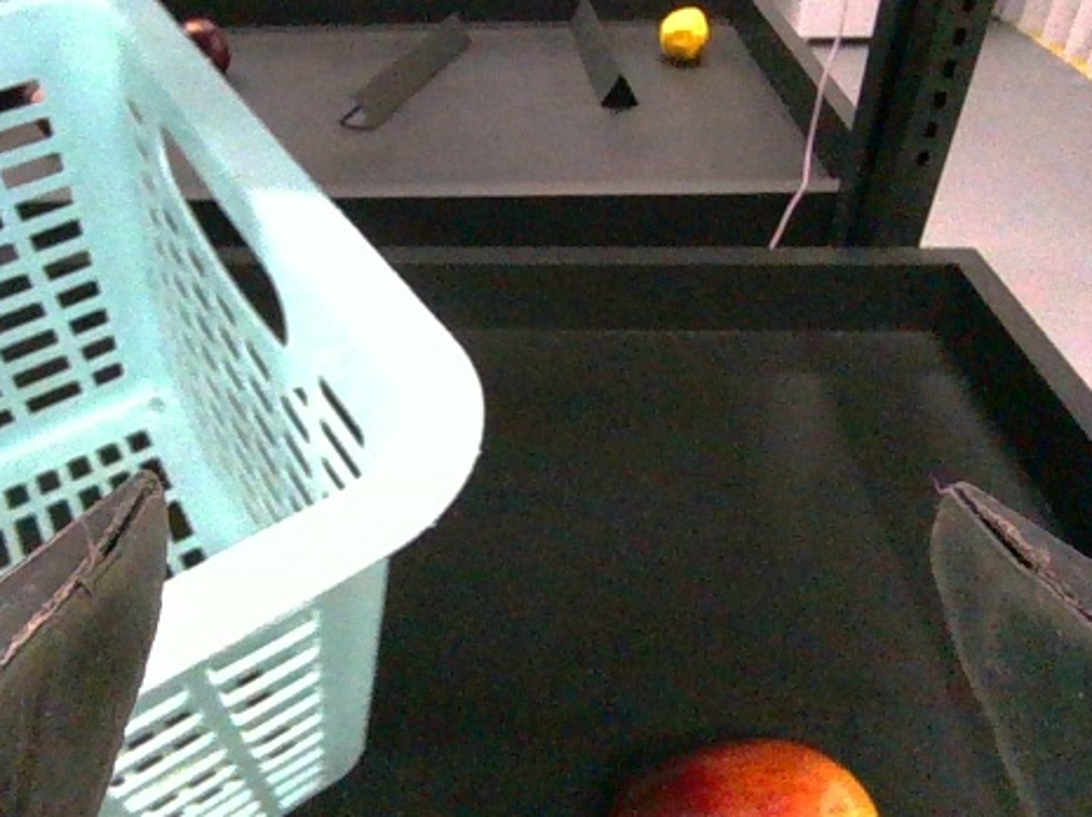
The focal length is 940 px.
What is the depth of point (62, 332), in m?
0.425
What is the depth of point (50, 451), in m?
0.446
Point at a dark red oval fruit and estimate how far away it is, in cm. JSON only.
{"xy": [757, 797], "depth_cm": 39.9}
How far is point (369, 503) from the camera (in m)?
0.198
